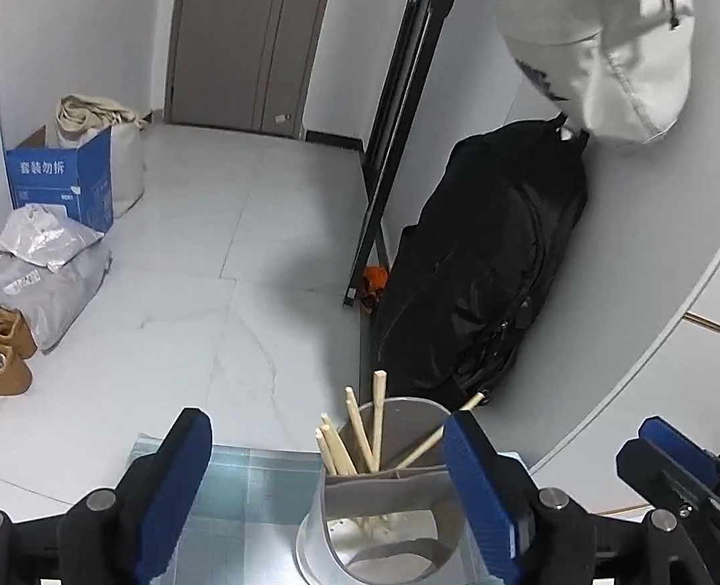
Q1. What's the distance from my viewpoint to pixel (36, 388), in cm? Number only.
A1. 73

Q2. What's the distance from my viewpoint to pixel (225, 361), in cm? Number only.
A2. 98

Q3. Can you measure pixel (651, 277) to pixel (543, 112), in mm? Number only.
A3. 344

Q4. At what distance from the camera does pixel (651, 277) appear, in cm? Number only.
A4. 35

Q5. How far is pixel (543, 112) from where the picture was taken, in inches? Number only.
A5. 22

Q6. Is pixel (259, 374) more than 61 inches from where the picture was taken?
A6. no

